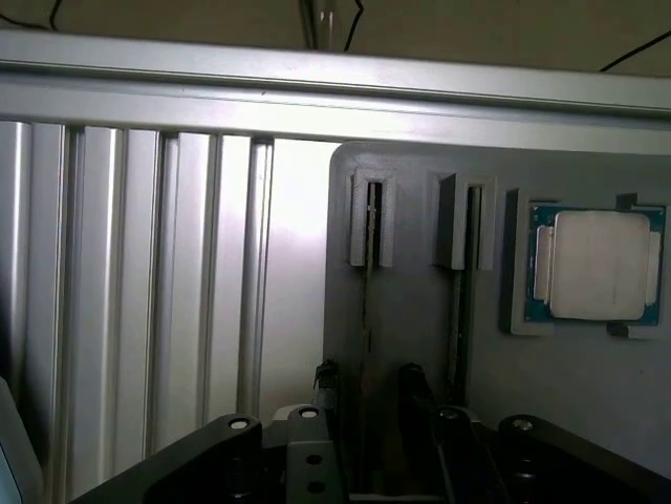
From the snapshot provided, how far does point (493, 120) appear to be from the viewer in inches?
6.99

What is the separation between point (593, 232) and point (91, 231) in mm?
205

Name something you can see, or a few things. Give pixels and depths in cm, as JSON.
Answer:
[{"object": "square silver processor chip", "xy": [593, 263], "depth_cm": 15.6}]

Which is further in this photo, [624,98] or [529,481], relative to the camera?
[624,98]

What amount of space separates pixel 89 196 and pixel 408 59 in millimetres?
148

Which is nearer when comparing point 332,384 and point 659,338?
point 332,384

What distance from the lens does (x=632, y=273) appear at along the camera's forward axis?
0.516ft

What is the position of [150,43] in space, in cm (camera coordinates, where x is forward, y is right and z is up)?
(17.2, -7.8, 9.0)

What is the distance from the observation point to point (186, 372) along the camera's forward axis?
18.0cm

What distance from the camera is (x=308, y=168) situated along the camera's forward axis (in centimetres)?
17.5

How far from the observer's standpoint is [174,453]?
3.34 inches

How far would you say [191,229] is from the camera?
17.8cm

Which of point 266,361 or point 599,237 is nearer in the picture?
point 599,237

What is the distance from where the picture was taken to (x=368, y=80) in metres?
0.174

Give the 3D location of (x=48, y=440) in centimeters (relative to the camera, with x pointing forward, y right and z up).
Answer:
(17.8, -12.5, -8.0)

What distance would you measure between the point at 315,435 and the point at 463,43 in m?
1.103

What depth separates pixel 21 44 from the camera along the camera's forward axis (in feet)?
0.561

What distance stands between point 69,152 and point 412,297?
160 millimetres
